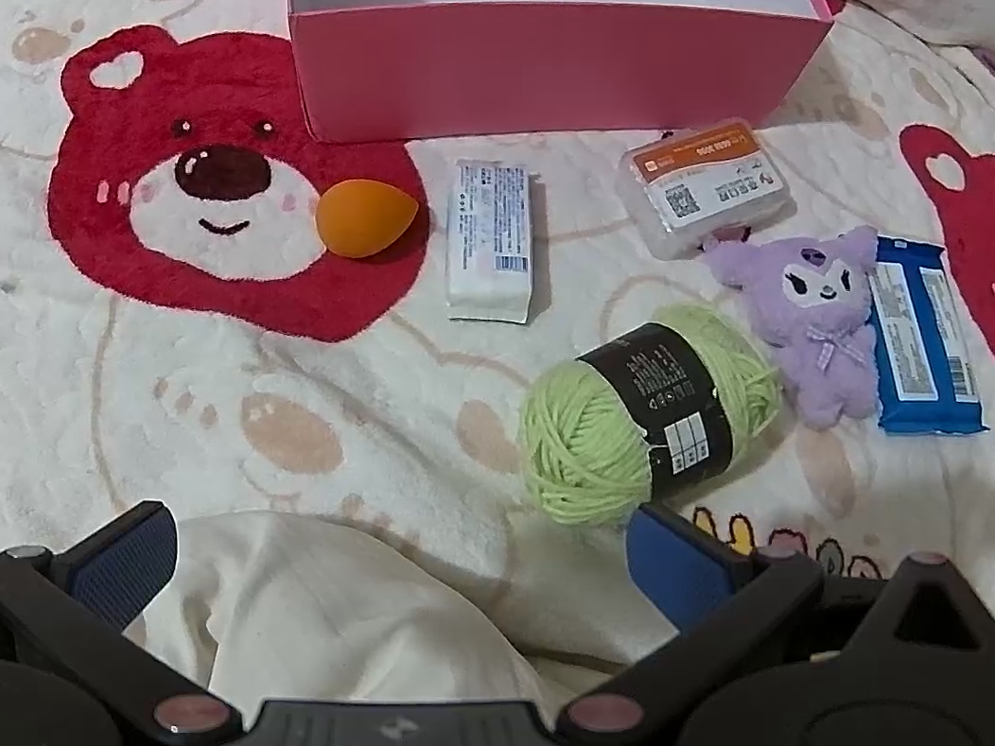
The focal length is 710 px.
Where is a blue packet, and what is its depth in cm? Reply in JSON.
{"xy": [921, 350], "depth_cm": 33.2}
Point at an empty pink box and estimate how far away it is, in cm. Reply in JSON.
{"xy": [556, 53], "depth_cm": 33.0}
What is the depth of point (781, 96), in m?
0.368
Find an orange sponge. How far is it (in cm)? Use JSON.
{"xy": [365, 218], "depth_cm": 34.8}
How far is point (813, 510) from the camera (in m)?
0.323
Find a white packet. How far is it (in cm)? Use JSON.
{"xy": [494, 241], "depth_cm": 35.0}
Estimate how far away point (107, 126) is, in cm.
39.0
